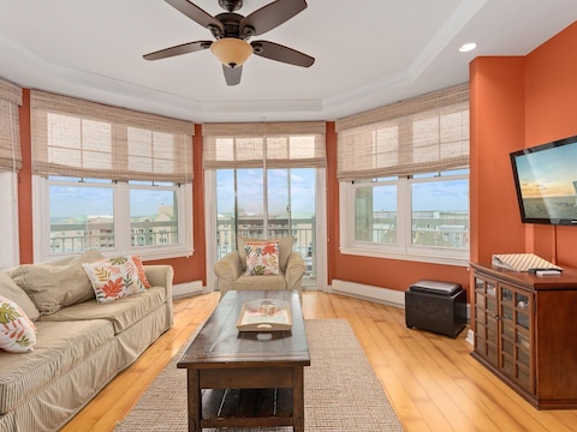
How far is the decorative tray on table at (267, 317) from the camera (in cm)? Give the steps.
Edge pixels: (236, 324), (292, 324)
Real span ≈ 36.9 cm
Apparent span = 292 - 236 = 56 px
Focal length ≈ 330 px
Depth = focal length * real span / apparent span = 330 * 36.9 / 56 = 217.4 cm
